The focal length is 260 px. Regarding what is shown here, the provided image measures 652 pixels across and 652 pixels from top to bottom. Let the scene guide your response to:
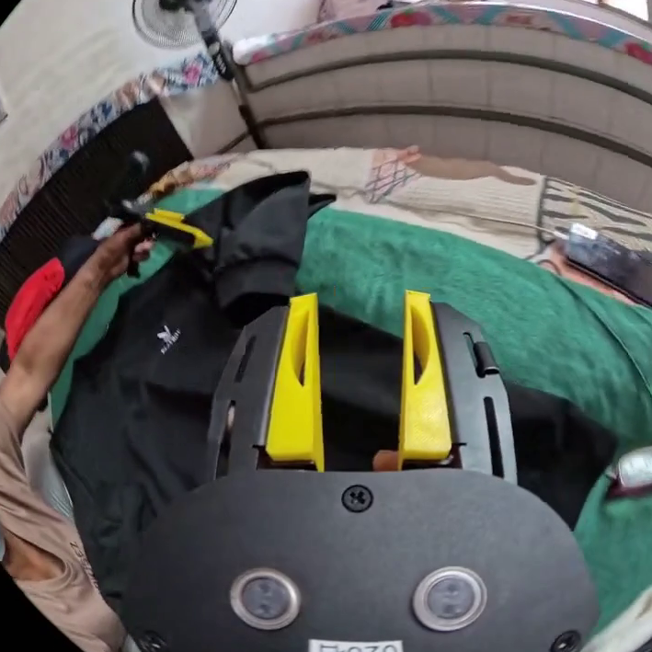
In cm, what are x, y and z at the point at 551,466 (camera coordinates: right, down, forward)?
(17.7, 12.3, 14.3)

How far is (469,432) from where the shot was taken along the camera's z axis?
0.06 metres

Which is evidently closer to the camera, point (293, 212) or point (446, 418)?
point (446, 418)

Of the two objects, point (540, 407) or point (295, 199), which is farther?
point (295, 199)

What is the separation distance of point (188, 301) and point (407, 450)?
42.3 centimetres

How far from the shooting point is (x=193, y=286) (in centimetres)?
41.4

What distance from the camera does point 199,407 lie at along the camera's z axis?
28.5 cm

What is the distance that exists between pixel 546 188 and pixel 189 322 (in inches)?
24.64

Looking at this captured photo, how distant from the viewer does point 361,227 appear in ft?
1.14

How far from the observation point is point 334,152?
55.6cm

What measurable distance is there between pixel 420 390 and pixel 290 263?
29.7cm

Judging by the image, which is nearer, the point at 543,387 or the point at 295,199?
the point at 543,387

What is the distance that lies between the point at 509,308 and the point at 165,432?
426 millimetres

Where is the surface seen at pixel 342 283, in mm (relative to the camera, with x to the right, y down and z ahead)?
(19, -51, 309)

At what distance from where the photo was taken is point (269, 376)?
8.2 cm

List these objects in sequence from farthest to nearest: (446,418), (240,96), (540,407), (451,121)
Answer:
(240,96)
(451,121)
(540,407)
(446,418)

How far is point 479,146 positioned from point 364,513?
3.931ft

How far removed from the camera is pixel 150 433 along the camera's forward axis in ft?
0.97

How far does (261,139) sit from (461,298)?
1.36 metres

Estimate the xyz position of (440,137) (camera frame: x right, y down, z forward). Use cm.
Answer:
(45.6, -78.9, 83.1)

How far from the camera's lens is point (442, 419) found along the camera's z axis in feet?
0.21

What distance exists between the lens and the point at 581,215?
0.808 ft

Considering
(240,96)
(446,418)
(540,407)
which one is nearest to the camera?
(446,418)
